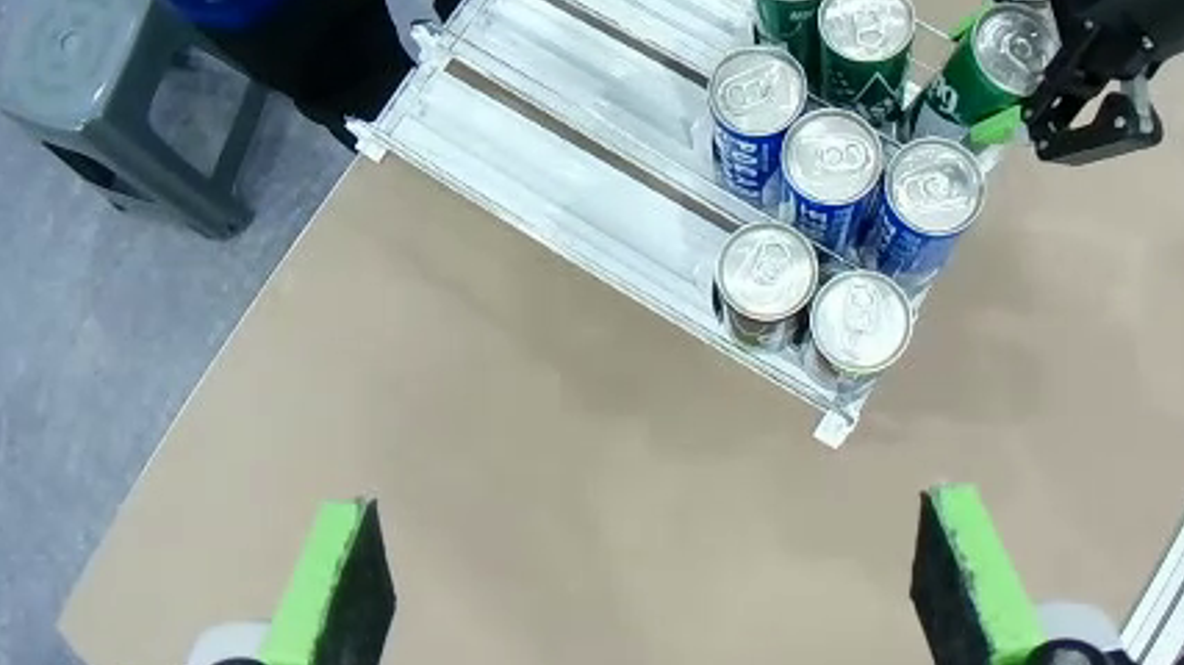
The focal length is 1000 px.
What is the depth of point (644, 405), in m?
0.611
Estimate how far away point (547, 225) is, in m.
0.642
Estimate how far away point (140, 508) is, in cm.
62.1
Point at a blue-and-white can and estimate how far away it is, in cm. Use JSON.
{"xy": [935, 187], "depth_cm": 48.4}
